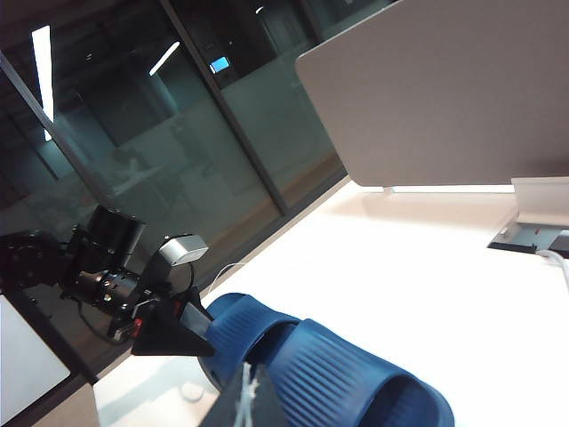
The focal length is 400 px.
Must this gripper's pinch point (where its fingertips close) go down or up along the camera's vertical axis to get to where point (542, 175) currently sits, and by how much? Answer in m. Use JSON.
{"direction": "up", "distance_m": 0.089}

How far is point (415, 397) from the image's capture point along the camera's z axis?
1.051 ft

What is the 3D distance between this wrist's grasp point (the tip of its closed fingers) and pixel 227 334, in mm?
370

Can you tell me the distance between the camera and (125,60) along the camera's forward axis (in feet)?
9.073

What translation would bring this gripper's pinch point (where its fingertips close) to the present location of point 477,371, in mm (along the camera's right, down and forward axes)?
(201, 125, 318)

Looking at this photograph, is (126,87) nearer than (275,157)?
Yes

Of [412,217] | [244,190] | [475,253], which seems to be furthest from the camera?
[244,190]

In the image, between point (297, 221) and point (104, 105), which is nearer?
point (104, 105)

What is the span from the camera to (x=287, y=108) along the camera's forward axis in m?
3.335

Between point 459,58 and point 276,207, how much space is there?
2.809 meters

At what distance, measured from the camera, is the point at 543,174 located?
0.574 metres

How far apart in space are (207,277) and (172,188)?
2.348 feet

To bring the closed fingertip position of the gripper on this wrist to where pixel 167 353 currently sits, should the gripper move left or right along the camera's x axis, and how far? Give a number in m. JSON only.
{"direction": "left", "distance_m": 0.124}

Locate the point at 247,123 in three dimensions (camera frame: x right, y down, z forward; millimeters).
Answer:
(-330, -699, 3177)

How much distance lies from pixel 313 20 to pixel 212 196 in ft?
5.602

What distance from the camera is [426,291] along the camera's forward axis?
22.08 inches

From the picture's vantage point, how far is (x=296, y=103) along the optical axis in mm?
3369

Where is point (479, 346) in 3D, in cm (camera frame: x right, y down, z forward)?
(20.5, 14.5, 43.9)

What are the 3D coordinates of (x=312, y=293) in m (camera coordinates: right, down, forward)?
(0.040, 0.141, 0.704)

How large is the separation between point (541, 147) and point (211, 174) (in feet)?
8.810

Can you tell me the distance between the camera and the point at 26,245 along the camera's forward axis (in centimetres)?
45.7

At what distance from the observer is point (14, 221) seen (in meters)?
2.500

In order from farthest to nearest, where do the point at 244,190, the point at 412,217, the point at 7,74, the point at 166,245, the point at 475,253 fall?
the point at 244,190, the point at 7,74, the point at 412,217, the point at 475,253, the point at 166,245

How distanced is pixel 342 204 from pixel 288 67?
260.6 centimetres

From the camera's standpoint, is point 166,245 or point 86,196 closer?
point 166,245

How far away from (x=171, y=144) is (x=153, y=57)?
2.002ft

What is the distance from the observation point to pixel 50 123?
100.15 inches
